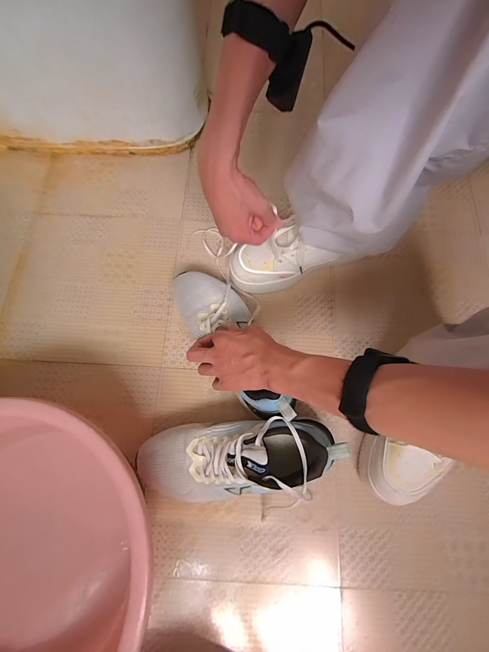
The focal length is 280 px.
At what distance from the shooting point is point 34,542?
1.301ft

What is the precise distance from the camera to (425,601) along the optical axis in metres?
0.40

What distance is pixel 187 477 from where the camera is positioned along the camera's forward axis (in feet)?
1.29

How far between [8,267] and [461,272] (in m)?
0.86

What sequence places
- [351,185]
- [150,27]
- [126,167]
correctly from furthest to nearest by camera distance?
[126,167], [150,27], [351,185]

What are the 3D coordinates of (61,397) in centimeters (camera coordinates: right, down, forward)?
(-30.4, 11.9, 46.9)

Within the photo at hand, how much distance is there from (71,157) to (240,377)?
602mm

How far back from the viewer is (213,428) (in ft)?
1.34

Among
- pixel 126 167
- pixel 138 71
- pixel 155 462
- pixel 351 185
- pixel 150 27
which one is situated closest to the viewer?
pixel 351 185

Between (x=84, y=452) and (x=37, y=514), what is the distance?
0.11m

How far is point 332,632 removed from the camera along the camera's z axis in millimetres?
386

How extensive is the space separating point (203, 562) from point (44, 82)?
80.2cm

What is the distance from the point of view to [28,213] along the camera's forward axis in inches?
21.90

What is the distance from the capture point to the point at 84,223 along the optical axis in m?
0.56

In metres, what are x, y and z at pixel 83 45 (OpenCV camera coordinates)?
(-0.247, -0.432, 0.434)

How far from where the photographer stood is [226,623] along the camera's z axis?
0.39m

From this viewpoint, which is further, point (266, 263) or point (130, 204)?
point (130, 204)

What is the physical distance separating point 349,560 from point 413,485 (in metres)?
0.15

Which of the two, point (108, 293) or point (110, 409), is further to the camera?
point (108, 293)

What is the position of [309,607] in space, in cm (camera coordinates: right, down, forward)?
(9.0, 39.0, 39.2)

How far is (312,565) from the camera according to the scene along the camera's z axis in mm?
410

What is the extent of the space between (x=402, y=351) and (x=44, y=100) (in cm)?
72.7

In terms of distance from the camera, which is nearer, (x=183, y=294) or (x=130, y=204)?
(x=183, y=294)
